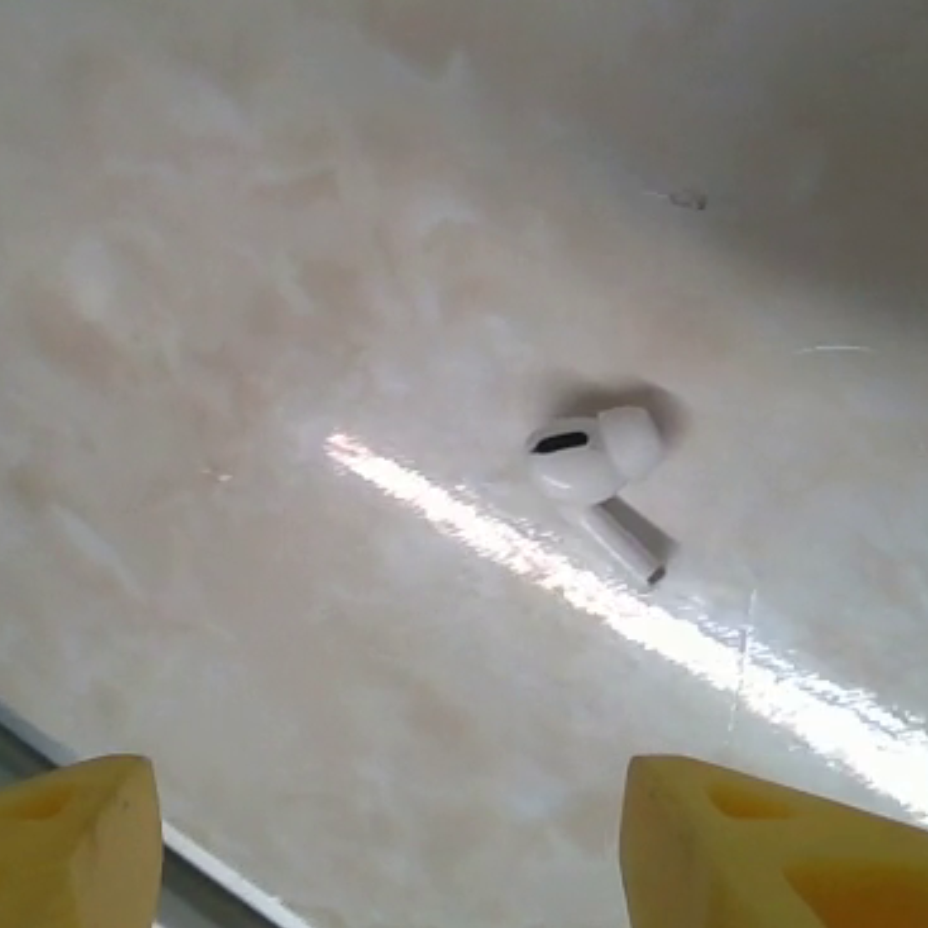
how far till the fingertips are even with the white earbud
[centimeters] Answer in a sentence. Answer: For the fingertips to be even with the white earbud, the arm must advance 7.3 centimeters.
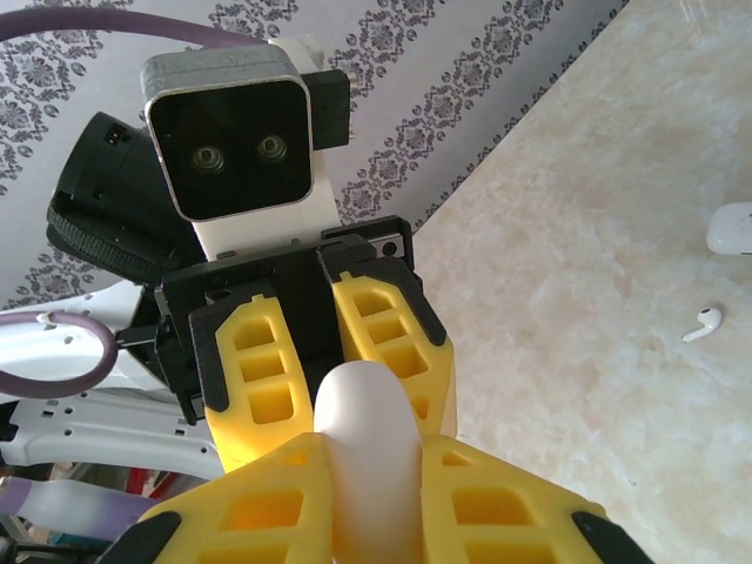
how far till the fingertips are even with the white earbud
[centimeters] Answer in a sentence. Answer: For the fingertips to be even with the white earbud, the arm must advance 23.5 centimeters.
